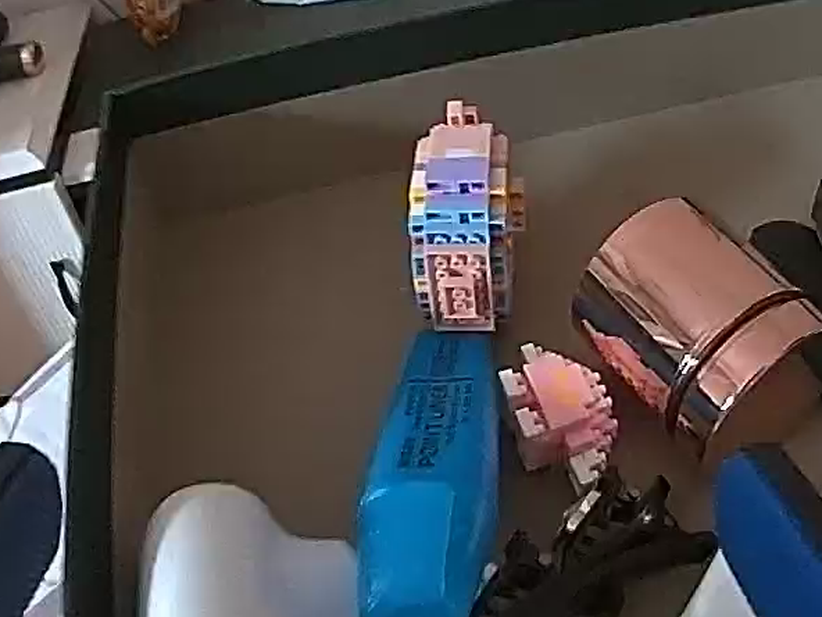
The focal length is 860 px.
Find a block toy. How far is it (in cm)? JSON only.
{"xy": [465, 228], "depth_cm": 19.5}
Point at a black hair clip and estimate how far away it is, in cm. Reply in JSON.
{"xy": [590, 562], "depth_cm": 15.4}
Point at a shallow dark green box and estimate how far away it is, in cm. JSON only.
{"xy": [100, 409], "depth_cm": 17.5}
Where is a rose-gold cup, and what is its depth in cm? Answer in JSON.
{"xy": [694, 325], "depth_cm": 17.2}
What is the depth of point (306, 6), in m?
1.069
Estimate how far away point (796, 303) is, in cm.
16.7
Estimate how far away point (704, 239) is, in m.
0.184
